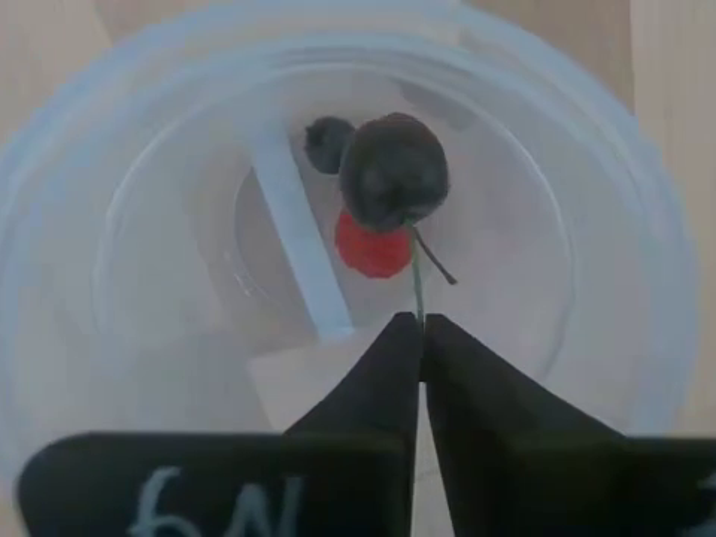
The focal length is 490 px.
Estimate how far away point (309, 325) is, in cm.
16.1
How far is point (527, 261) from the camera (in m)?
0.160
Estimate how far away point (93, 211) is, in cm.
14.2
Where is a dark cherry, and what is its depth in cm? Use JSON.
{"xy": [396, 169], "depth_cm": 10.8}
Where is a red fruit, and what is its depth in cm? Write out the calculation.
Location: (369, 245)
Edge pixels: (335, 237), (409, 260)
Size in pixels = √((409 - 335)² + (260 - 237)²) = 77 px
Real size ≈ 2.3 cm
Depth = focal length · real size / size in pixels = 490 · 2.3 / 77 = 14.6 cm
